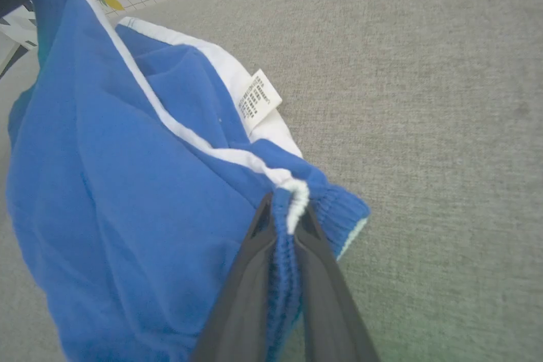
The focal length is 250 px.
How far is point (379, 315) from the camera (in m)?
0.092
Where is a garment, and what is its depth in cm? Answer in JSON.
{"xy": [142, 178], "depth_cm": 13.2}
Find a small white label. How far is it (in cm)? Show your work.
Position in the image: (260, 100)
Edges: (240, 116), (271, 84)
Span in the image = sqrt((271 - 240)^2 + (116 - 84)^2) = 45 px
Actual span: about 2.3 cm
Distance = focal length * actual span / span in the image = 250 * 2.3 / 45 = 12.8 cm
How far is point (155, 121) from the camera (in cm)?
14.5
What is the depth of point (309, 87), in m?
0.143
